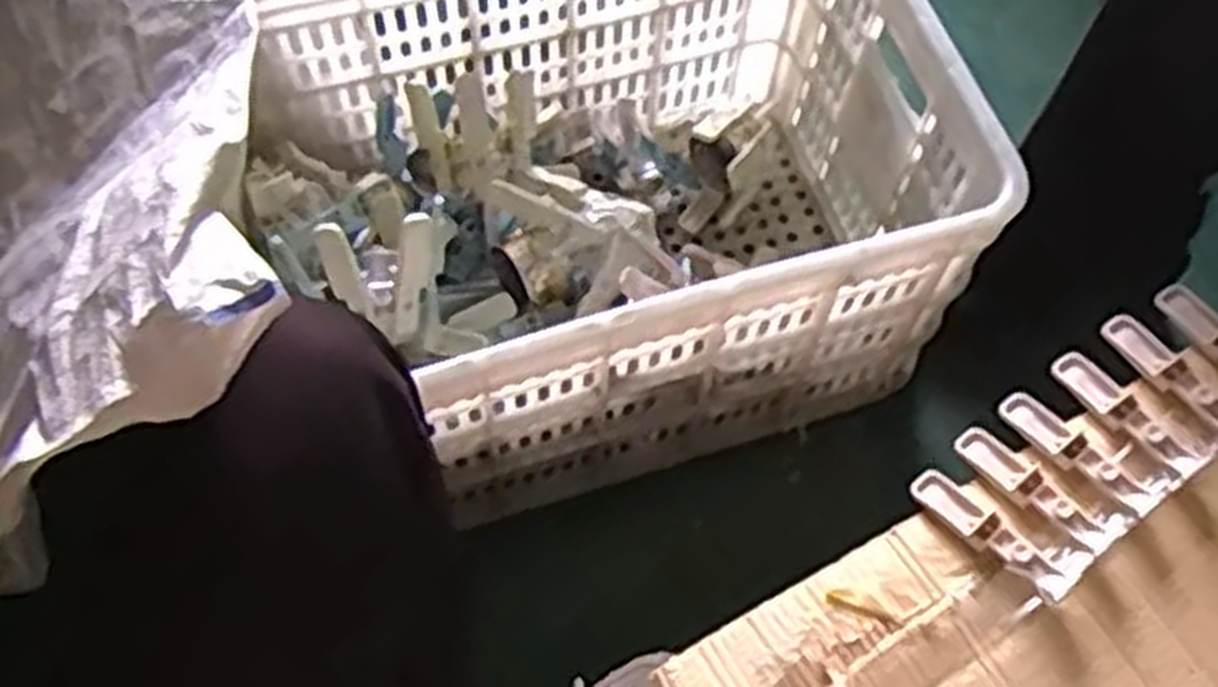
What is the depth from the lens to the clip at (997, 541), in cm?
65.3
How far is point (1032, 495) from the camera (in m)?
0.65
